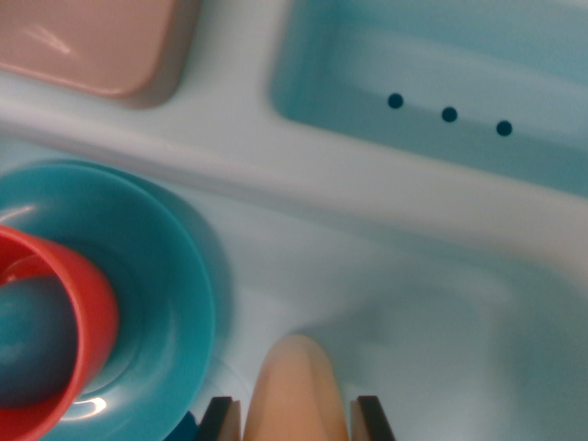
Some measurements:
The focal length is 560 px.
Query: What's the distance to the spot at pixel 179,230 from the camera position?
Result: approximately 17.7 cm
Query: Which one's nearer, the spot at pixel 91,279 or the spot at pixel 574,257?
Result: the spot at pixel 574,257
Query: In terms of depth, which comes first from the camera: the spot at pixel 188,364 or the spot at pixel 307,152?
Result: the spot at pixel 307,152
Query: How far from the camera would you say the spot at pixel 18,117 is?
Result: approximately 12.5 cm
Query: In this picture, how far from the camera is the spot at pixel 107,266?
Result: approximately 18.1 cm
Query: The spot at pixel 91,279 from the spot at pixel 188,364, distance?
Result: approximately 4.0 cm
Query: how far is the spot at pixel 574,257 from the spot at pixel 18,117 in real life
Result: approximately 12.5 cm
